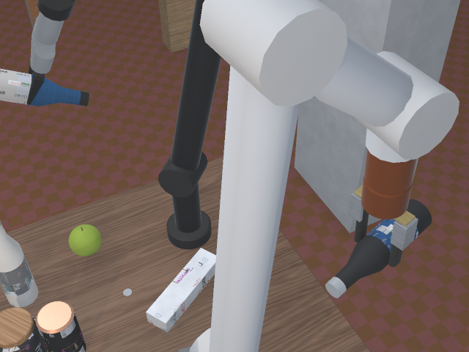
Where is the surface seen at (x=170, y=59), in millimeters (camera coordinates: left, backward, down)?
(340, -3234, -616)

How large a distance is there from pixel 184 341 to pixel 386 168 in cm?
53.6

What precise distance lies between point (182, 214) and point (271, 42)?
760mm

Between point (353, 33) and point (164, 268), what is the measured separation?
1.017 meters

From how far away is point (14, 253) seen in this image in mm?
1125

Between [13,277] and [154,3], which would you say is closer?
[13,277]

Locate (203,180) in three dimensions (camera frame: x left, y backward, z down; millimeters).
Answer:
(75, -1464, 11)

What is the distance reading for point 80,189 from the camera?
2.549 m

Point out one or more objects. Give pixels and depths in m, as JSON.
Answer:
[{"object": "bottle", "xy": [47, 94], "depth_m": 1.194}]

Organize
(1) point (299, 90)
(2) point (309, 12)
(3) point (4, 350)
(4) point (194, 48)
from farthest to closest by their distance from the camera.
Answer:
(3) point (4, 350) → (4) point (194, 48) → (1) point (299, 90) → (2) point (309, 12)

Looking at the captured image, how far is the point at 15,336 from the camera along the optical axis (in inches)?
41.35

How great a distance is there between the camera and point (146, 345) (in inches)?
45.23

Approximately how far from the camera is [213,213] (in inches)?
54.67

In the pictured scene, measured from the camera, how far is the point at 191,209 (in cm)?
125.4

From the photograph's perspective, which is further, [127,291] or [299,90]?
[127,291]

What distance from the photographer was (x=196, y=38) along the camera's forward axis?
3.127ft

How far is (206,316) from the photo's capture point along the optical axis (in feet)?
3.914

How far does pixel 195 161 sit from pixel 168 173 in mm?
57
